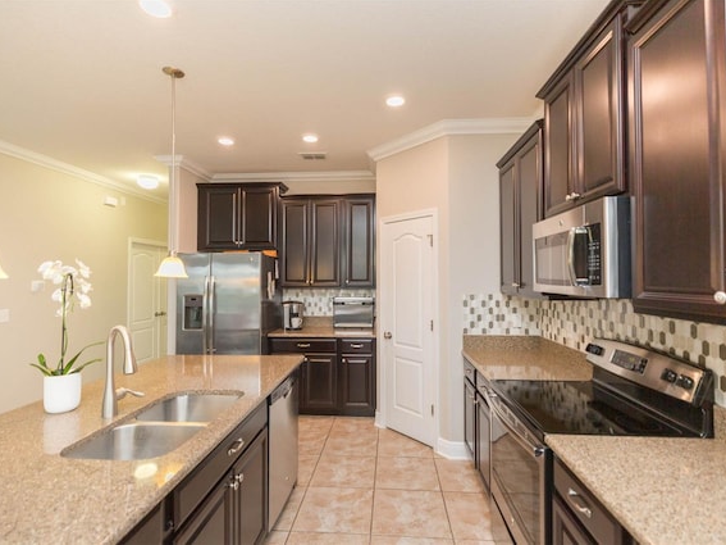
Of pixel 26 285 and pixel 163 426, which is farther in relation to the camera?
pixel 26 285

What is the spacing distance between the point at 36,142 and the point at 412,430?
4.49 m

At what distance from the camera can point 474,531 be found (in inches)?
87.5

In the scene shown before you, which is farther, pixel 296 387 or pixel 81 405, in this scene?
pixel 296 387

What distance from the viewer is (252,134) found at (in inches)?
135

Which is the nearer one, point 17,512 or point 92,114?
point 17,512

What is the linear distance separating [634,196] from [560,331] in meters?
1.66

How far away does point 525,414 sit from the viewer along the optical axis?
164 centimetres

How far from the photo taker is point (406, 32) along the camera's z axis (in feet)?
6.63

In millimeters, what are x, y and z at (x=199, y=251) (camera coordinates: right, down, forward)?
(-1922, -241, 4458)

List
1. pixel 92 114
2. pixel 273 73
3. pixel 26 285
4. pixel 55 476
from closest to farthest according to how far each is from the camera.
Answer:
pixel 55 476
pixel 273 73
pixel 92 114
pixel 26 285

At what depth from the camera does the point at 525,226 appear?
8.20ft

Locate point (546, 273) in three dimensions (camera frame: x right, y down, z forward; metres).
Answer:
(0.96, 0.01, 2.01)

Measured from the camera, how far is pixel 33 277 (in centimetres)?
401

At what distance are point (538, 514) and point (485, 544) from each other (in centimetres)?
85

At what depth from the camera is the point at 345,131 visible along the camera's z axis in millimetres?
3356

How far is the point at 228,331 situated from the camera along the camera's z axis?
155 inches

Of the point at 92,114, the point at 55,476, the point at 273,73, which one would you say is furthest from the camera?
the point at 92,114

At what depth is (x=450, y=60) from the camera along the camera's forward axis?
228 centimetres

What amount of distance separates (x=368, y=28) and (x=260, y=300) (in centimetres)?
272

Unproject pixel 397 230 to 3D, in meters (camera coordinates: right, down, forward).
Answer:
(0.33, -0.40, 3.65)

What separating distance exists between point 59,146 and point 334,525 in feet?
13.9

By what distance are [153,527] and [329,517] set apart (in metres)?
1.58
